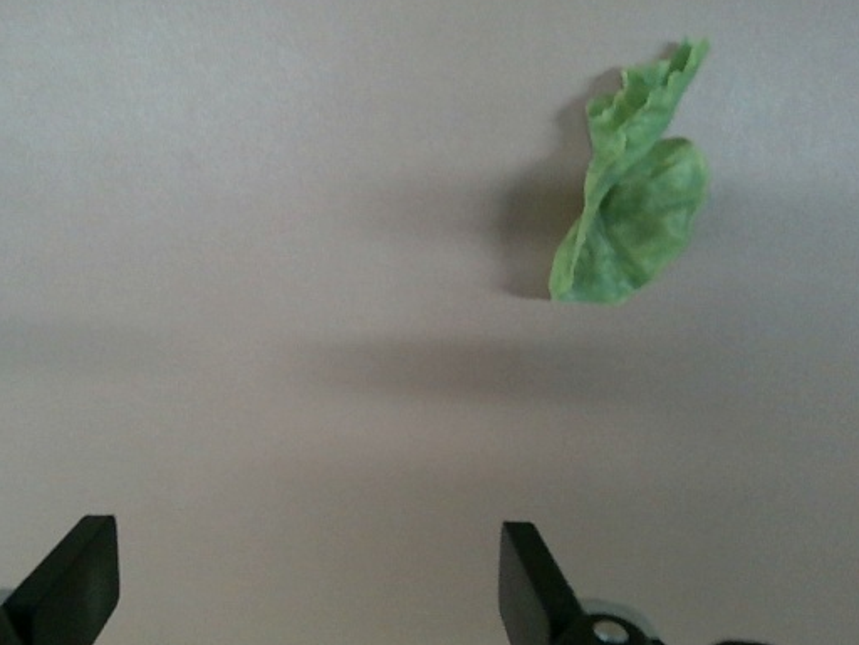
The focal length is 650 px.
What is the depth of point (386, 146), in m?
0.35
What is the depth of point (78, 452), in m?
0.40
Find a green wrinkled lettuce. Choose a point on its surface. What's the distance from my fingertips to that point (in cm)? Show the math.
Where the fingertips would meet: pixel (310, 553), depth ≈ 16.4 cm
Green wrinkled lettuce: pixel (645, 182), depth ≈ 33.8 cm
Forward = object depth - fingertip depth = 33.8 - 16.4 = 17.4 cm
Right of the fingertips ≈ 16.4 cm
Down from the fingertips ≈ -12.8 cm
Total distance = sqrt(forward^2 + right^2 + down^2) = sqrt(17.4^2 + 16.4^2 + (-12.8)^2) = 27.1 cm
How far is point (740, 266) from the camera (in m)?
0.36
